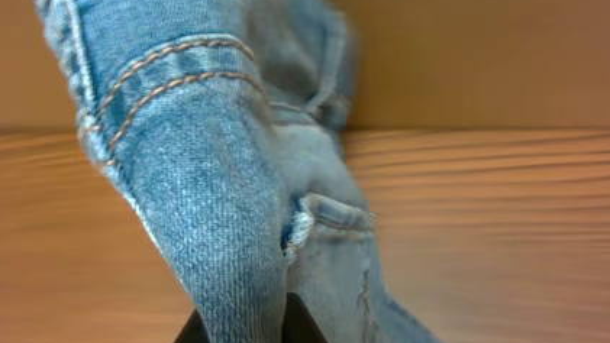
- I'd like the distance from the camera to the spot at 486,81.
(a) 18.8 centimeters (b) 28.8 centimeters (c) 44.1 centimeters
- b
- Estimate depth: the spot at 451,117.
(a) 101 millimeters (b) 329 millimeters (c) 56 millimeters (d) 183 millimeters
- b
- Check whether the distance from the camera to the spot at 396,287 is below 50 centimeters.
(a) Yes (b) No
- a
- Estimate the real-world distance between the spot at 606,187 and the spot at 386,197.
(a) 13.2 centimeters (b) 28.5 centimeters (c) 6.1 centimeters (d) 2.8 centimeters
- a
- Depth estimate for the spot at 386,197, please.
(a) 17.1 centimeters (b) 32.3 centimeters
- b
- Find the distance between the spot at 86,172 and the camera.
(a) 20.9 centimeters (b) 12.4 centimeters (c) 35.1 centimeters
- c
